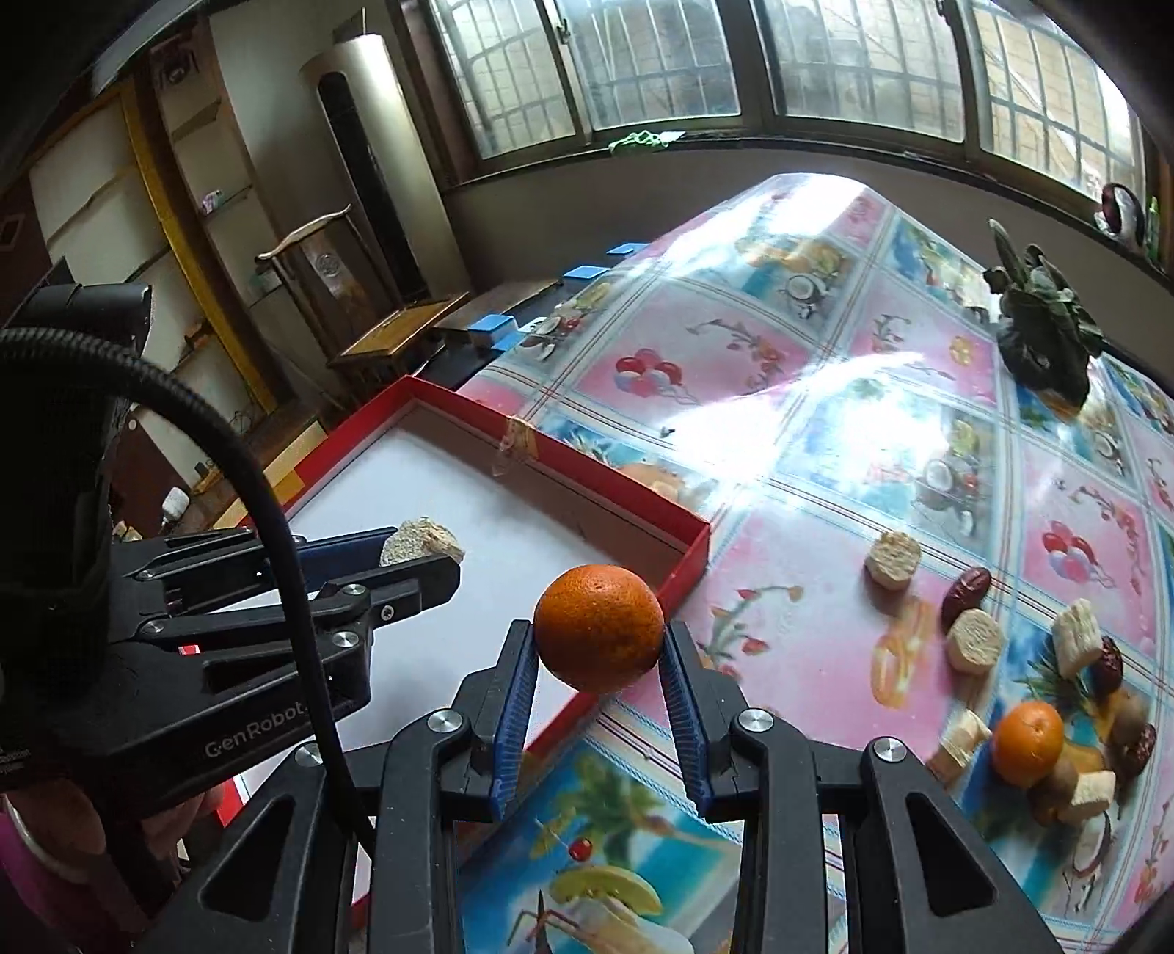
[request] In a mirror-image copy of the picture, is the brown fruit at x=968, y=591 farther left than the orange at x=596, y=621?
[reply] yes
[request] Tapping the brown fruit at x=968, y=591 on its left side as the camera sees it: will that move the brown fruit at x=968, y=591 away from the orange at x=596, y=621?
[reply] yes
